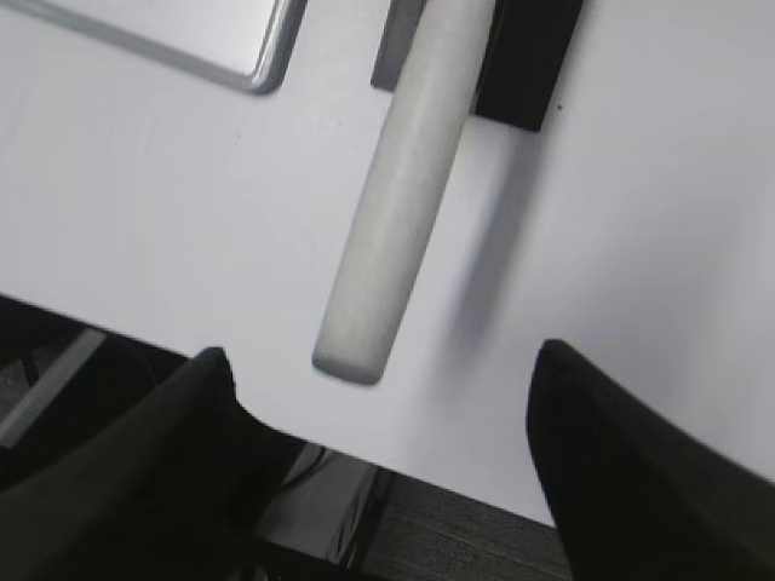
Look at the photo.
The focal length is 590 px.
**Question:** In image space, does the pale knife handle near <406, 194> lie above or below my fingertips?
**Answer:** above

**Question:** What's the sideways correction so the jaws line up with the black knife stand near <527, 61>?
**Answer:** 0.065 m to the right

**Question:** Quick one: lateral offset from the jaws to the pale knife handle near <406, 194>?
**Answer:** 0.005 m to the right

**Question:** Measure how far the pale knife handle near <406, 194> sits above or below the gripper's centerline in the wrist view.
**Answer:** 0.034 m up

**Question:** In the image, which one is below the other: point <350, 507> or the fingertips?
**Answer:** point <350, 507>

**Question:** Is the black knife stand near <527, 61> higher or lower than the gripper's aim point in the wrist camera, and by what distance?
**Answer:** 0.048 m up

